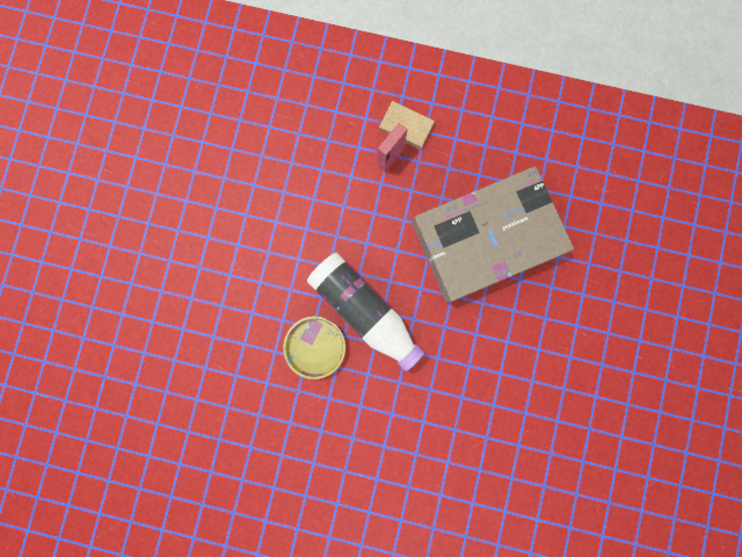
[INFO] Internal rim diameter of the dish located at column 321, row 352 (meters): 0.067 m
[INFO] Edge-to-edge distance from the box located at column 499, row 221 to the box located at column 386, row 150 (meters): 0.071 m
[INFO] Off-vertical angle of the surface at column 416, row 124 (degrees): 90 deg
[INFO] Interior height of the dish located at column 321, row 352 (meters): 0.013 m
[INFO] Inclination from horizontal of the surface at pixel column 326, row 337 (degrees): 0 deg
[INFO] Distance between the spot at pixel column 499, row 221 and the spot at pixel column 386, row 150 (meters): 0.149 m
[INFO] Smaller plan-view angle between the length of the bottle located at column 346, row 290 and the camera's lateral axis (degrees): 45 deg
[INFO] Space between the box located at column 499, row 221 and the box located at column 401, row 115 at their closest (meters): 0.080 m
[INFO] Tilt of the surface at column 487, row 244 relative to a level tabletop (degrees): 0 deg
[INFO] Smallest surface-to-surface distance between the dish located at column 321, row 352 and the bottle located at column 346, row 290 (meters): 0.012 m
